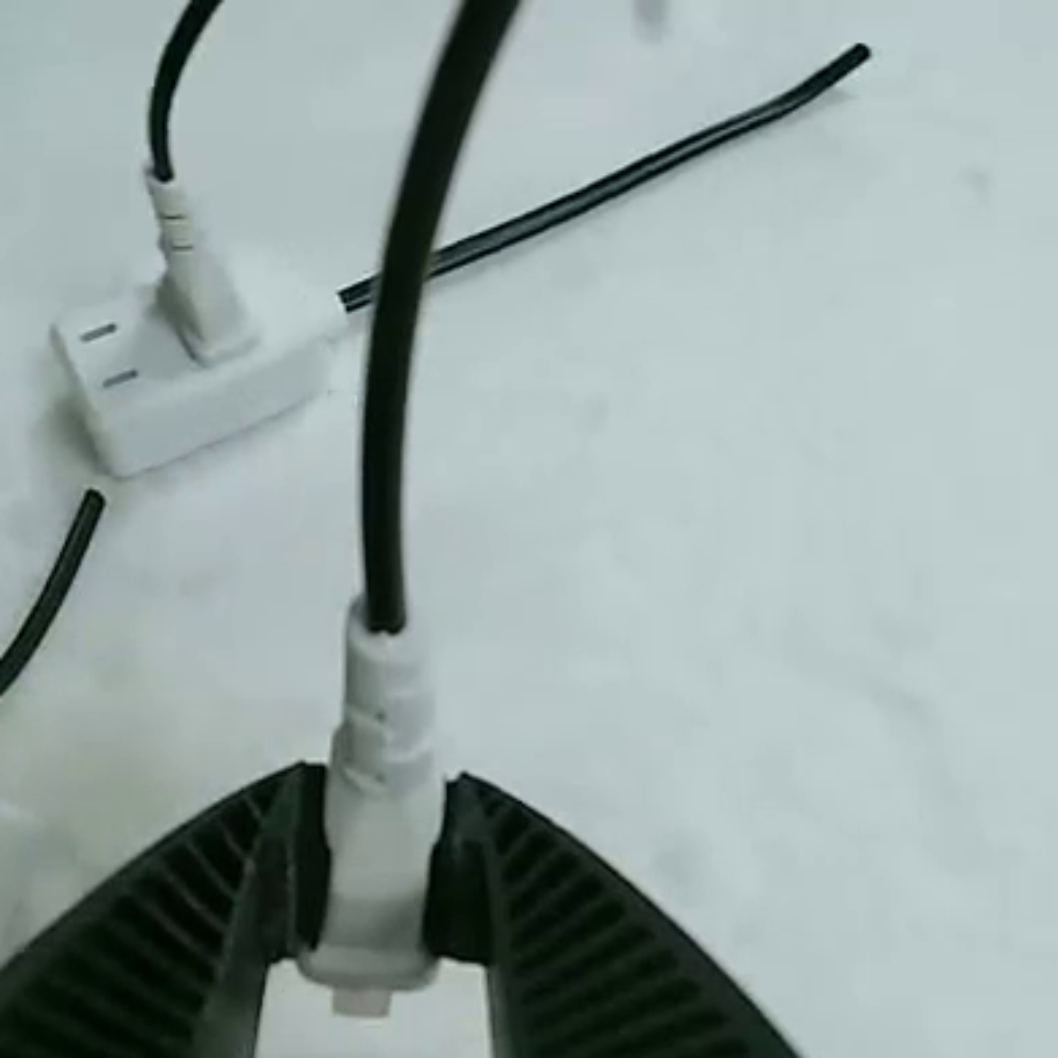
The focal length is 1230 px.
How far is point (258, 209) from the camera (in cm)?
26.9
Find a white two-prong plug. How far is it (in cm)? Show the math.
Position in the image: (212, 350)
Edges: (107, 466), (255, 256)
Apparent size = √((255 − 107)² + (466 − 256)²) = 257 px
Real size ≈ 4.9 cm
Distance = focal length × real size / apparent size = 1230 × 4.9 / 257 = 23.5 cm
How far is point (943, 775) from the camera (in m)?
0.212
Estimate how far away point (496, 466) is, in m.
0.241
